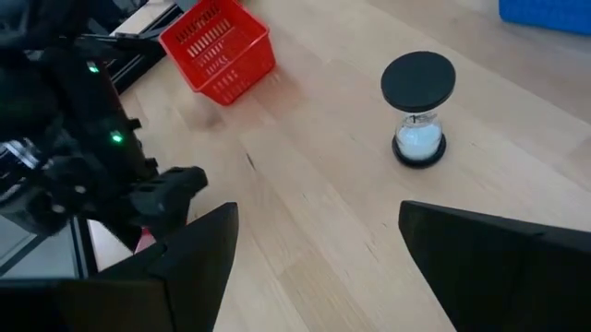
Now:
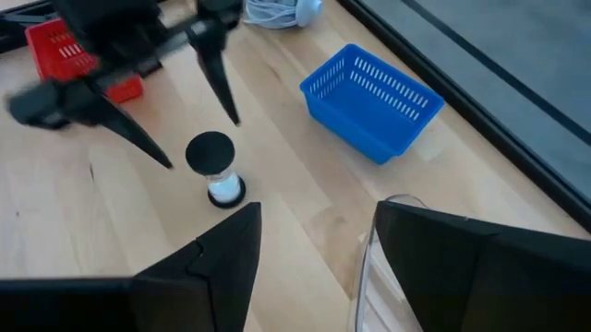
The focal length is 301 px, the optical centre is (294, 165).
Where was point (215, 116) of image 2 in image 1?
[368, 67]
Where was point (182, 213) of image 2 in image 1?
[367, 184]
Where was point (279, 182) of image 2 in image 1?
[489, 116]
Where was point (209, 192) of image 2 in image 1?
[397, 148]
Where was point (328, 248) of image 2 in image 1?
out of view
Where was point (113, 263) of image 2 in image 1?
[304, 256]
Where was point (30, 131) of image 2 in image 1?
[184, 135]
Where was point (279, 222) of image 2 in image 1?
[512, 170]
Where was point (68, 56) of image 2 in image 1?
[196, 54]
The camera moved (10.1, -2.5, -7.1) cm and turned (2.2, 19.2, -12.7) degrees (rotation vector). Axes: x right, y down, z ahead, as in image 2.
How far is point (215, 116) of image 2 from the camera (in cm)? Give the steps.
Match in image 1: (368, 67)
Lens distortion: small
With the camera's turn undone = (368, 67) rotated by (-2.2, -19.2, 12.7) degrees = (284, 90)
Shift in x = 284 − 215 = 69 px
Pixels from centre = 284 − 294 = -10 px
Depth = (focal length × move right − pixels from centre × move ahead) ÷ shift = (301 × 10.1 − (-10) × (-7.1)) ÷ 69 = (3040.1 − 71) ÷ 69 = 2969.1 ÷ 69 = 43.0 cm
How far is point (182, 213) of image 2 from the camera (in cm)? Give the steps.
Match in image 1: (367, 184)
Lens distortion: small
With the camera's turn undone = (367, 184) rotated by (-2.2, -19.2, 12.7) degrees = (258, 199)
Shift in x = 258 − 182 = 76 px
Pixels from centre = 258 − 294 = -36 px
Depth = (focal length × move right − pixels from centre × move ahead) ÷ shift = (301 × 10.1 − (-36) × (-7.1)) ÷ 76 = (3040.1 − 255.6) ÷ 76 = 2784.5 ÷ 76 = 36.6 cm
